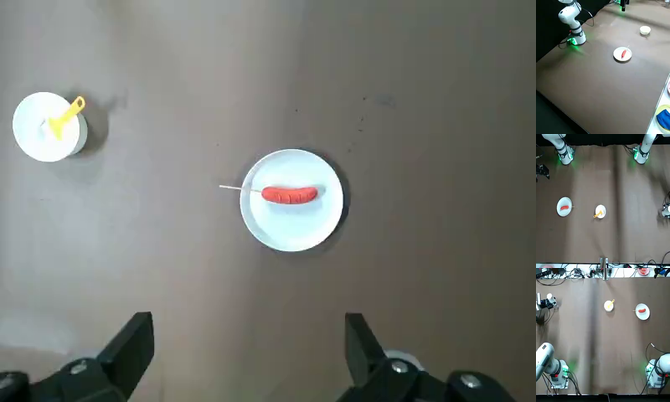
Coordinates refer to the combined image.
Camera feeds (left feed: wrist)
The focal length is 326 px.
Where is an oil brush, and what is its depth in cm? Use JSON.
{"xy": [67, 118], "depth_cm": 55.7}
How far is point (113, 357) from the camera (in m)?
0.106
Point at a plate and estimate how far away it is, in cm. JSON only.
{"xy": [291, 219], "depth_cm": 59.9}
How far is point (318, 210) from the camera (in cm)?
59.4
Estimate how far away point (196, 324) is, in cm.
63.1
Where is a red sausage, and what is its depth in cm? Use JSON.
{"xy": [290, 195], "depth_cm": 56.9}
